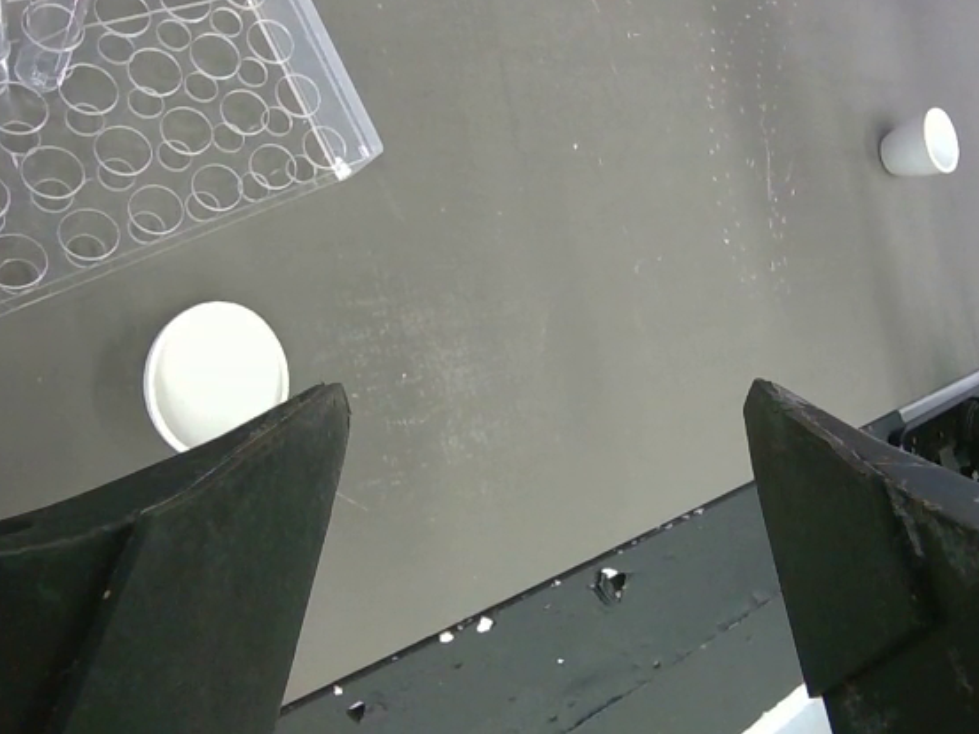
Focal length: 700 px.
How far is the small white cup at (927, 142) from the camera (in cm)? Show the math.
Real span ≈ 5.4 cm
Edge pixels: (879, 147), (957, 139)
Span in pixels = sqrt((957 - 879)^2 + (147 - 139)^2) = 78 px
Depth = focal length * real span / span in pixels = 700 * 5.4 / 78 = 48.5 cm
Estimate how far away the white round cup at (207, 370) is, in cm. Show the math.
Real span ≈ 4.8 cm
Edge pixels: (146, 401), (275, 337)
Span in pixels = sqrt((275 - 146)^2 + (401 - 337)^2) = 144 px
Depth = focal length * real span / span in pixels = 700 * 4.8 / 144 = 23.3 cm
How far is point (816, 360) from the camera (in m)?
0.428
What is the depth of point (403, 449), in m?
0.272
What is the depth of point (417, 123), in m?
0.291
